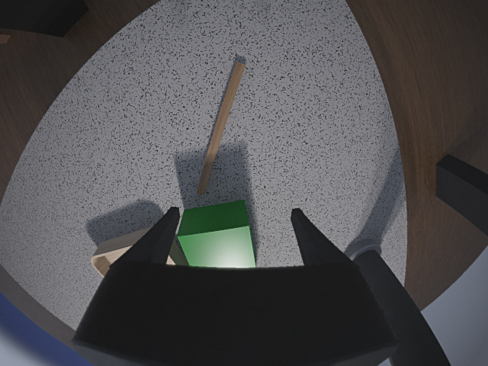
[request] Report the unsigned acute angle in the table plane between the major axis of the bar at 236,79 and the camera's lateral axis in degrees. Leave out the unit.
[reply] 71
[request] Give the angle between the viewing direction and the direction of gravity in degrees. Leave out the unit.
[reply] 25
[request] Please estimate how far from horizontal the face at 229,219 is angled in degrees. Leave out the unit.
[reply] 90
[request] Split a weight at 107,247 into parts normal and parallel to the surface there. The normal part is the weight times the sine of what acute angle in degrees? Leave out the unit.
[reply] 0
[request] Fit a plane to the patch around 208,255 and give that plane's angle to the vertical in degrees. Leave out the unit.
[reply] 90
